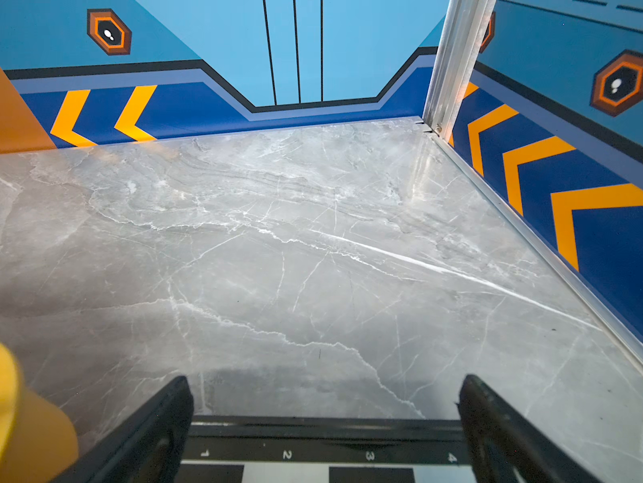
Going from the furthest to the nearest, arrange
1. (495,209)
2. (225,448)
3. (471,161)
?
(471,161)
(495,209)
(225,448)

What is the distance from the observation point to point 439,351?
18.6 centimetres

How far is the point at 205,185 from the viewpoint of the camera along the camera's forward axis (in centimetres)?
31.2

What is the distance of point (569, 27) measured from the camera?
0.846 feet

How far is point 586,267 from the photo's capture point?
272mm

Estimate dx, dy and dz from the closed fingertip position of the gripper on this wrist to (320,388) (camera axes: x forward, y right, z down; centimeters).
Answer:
(7.5, -0.2, 3.7)

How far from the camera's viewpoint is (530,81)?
0.30 metres

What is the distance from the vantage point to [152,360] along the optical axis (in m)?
0.18

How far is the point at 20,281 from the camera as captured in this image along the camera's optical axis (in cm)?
22.5

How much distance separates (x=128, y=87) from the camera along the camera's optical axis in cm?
36.9

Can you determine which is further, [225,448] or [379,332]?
[379,332]

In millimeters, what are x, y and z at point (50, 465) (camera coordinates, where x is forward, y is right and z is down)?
(116, -113, 87)

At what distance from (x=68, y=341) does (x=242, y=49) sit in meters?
0.36

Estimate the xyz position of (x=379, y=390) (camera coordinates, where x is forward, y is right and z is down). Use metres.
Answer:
(0.170, 0.036, 0.086)

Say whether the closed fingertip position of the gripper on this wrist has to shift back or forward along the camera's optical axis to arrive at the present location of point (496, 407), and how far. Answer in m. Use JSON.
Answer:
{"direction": "back", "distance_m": 0.018}

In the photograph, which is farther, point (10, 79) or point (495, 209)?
point (10, 79)

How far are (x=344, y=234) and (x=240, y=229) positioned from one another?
10.1 centimetres

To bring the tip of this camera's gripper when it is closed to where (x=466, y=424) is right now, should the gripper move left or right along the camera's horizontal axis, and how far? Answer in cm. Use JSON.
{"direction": "right", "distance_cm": 4.8}

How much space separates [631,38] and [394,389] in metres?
0.32

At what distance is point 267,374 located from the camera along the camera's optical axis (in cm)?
17.7

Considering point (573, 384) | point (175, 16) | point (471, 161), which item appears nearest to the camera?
point (573, 384)

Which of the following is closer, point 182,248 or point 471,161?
point 182,248

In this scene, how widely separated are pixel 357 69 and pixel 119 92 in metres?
0.34

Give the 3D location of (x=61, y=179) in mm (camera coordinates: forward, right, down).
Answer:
(319, -306, -68)

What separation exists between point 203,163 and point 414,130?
0.30 meters

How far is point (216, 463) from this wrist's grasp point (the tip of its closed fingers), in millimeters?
64

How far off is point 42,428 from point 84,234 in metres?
0.20
